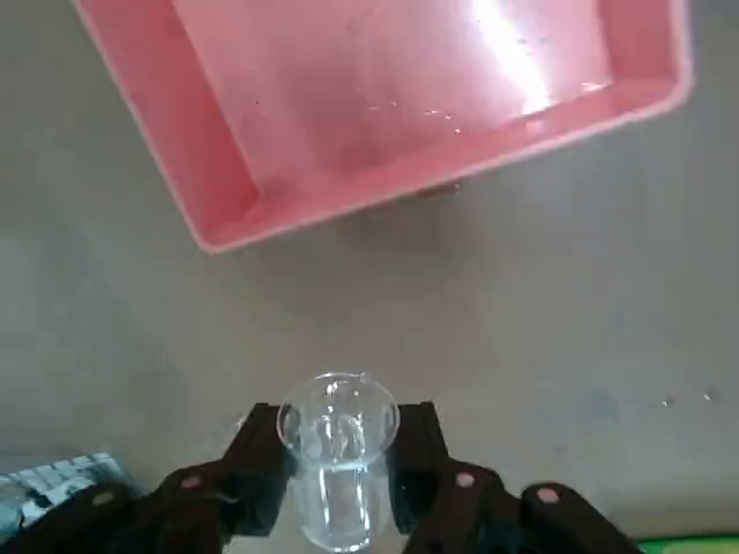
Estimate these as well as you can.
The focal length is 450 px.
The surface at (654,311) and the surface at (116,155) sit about 20.3 in from each other.
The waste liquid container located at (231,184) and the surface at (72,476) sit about 21.9 in from each other.
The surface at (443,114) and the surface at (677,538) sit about 20.2 in from each other.
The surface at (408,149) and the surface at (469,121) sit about 2.1 in from each other.
